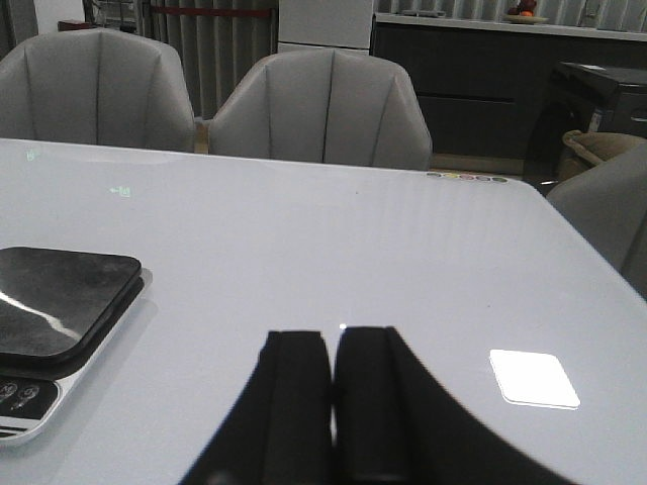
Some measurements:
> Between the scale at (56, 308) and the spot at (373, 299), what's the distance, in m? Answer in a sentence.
Measured in 3D, the distance from the scale at (56, 308) to the spot at (373, 299) is 0.276 m.
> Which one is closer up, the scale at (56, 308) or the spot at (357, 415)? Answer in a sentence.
Out of the scale at (56, 308) and the spot at (357, 415), closest to the camera is the spot at (357, 415).
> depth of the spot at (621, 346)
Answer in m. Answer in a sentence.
The spot at (621, 346) is at a depth of 0.449 m.
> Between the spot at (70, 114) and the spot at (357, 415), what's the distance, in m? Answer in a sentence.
The Euclidean distance from the spot at (70, 114) to the spot at (357, 415) measures 1.242 m.
